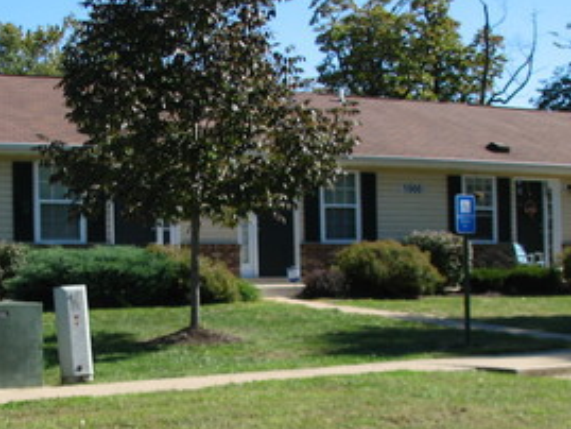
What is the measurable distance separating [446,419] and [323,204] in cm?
1688

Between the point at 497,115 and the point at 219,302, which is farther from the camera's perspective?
the point at 497,115

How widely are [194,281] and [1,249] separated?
566cm

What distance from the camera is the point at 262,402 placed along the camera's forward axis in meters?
10.8

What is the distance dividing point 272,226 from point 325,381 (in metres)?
13.9

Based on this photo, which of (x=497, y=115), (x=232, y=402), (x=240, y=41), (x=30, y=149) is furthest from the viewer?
(x=497, y=115)

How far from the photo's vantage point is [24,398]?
1120cm

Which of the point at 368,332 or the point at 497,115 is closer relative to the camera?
the point at 368,332

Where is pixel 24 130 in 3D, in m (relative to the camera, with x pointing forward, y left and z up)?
(23.41, 5.37, 1.73)

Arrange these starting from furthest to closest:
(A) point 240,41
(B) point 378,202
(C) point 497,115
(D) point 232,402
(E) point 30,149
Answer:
1. (C) point 497,115
2. (B) point 378,202
3. (E) point 30,149
4. (A) point 240,41
5. (D) point 232,402

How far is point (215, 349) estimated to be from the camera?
52.3 ft

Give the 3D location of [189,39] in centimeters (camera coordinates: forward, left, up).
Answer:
(1641, 136, 247)

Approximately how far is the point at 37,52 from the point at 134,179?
3813cm

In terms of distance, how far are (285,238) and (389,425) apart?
16.7 m

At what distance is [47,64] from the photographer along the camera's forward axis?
51136 millimetres

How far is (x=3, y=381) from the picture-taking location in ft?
40.4

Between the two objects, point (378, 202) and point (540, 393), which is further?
point (378, 202)

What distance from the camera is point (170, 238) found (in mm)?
24818

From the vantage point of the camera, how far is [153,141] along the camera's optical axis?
15958 mm

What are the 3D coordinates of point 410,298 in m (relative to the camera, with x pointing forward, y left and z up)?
(24.49, -2.65, -1.79)

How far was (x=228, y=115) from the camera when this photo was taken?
16.1 metres

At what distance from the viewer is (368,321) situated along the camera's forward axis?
19880mm

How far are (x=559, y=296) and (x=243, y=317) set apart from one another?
966 cm
